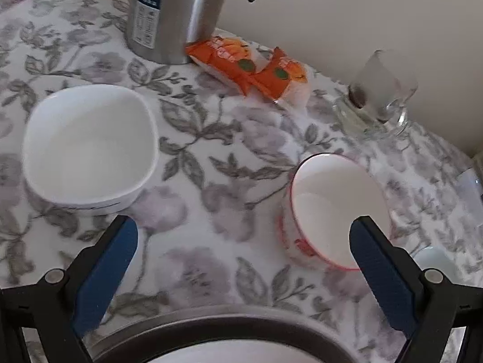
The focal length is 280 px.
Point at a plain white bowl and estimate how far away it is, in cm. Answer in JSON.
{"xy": [91, 138], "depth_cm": 24.5}
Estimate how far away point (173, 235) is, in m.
0.226
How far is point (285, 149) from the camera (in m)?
0.324
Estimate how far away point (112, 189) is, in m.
0.229
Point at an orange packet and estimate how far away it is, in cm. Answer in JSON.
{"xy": [229, 59], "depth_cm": 33.8}
